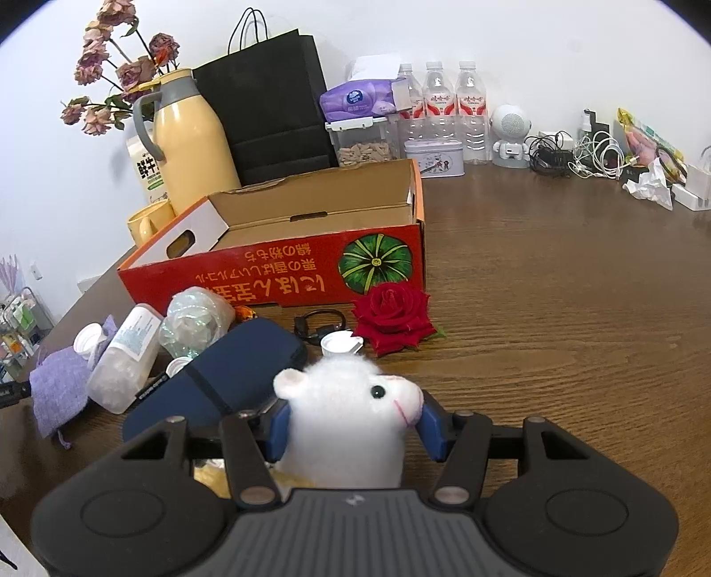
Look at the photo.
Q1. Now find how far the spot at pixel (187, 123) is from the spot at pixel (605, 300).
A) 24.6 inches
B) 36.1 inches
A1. A

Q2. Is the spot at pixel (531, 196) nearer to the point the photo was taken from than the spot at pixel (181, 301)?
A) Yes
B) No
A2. B

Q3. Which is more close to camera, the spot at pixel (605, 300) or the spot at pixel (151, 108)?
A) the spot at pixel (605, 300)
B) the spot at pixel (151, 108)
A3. A

